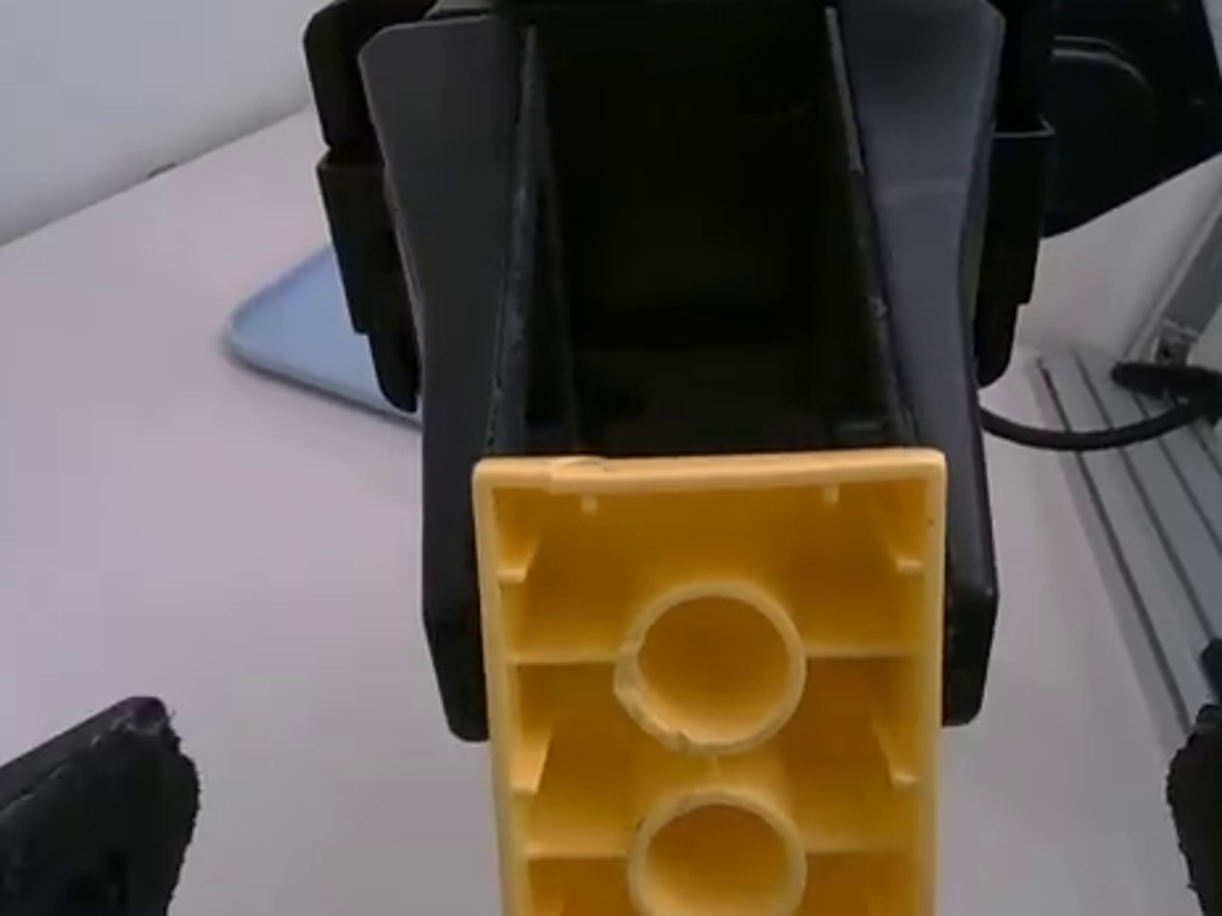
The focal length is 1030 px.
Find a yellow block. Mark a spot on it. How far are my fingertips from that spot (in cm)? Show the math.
Where the fingertips would meet: at (677, 761), depth: about 9.5 cm
Yellow block: at (716, 626), depth: about 7.3 cm
Forward = object depth - fingertip depth = 7.3 - 9.5 = -2.2 cm
Right of the fingertips: about 0.3 cm
Down from the fingertips: about -1.8 cm
Total distance = sqrt(forward^2 + right^2 + down^2) = sqrt((-2.2)^2 + 0.3^2 + (-1.8)^2) = 2.9 cm
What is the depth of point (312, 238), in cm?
69.4
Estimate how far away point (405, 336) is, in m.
0.152
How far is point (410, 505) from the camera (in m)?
0.490
